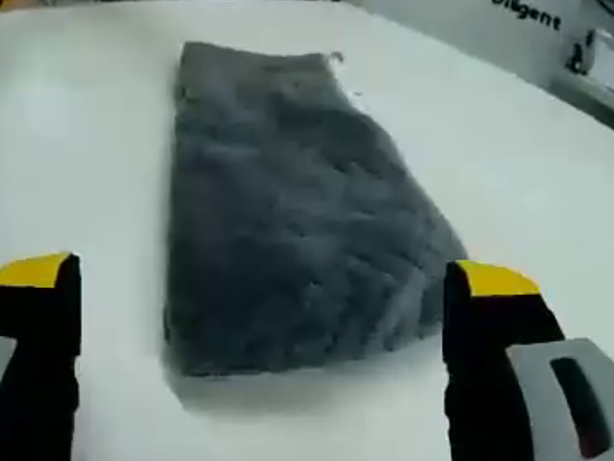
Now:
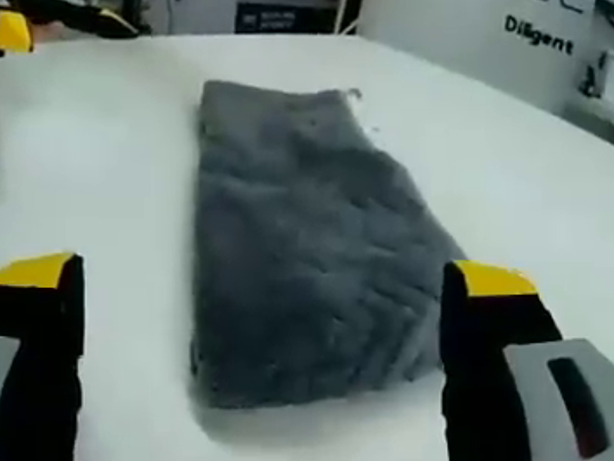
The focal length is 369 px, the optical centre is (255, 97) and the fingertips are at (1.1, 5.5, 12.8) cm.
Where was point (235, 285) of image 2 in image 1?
[210, 249]
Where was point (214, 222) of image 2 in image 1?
[190, 184]
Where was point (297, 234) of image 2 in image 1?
[276, 198]
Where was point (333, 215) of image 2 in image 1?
[315, 179]
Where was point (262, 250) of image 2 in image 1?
[240, 213]
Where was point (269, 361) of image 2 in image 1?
[245, 327]
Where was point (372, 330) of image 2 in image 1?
[349, 296]
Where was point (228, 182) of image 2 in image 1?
[207, 144]
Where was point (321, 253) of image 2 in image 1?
[300, 217]
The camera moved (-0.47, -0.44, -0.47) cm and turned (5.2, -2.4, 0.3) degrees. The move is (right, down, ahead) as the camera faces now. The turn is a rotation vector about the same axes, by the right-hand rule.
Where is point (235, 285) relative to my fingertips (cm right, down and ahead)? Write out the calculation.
Same point in image 1: (210, 249)
Lens distortion: too large to triangulate
Estimated depth ~ 17.2 cm
Right of the camera ~ -1.1 cm
Down from the camera ~ 9.7 cm
Offset = (right, down, depth) - fingertips = (-1.1, 9.7, 17.2) - (1.1, 5.5, 12.8) = (-2.2, 4.2, 4.4) cm
Would closing now pinch that exact spot? no
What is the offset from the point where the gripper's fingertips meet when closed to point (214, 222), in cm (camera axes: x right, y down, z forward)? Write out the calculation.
Same point in image 1: (190, 184)
Lens distortion: small
With the camera's turn undone = (190, 184) rotated by (-5.2, 2.4, -0.3) degrees = (205, 220)
Parallax in x = 205 - 214 = -9 px, too small to triangulate
Estimated depth ~ 21.7 cm
Right of the camera ~ -2.5 cm
Down from the camera ~ 7.7 cm
Offset = (right, down, depth) - fingertips = (-2.5, 7.7, 21.7) - (1.1, 5.5, 12.8) = (-3.6, 2.2, 8.9) cm
Would closing now pinch that exact spot? no
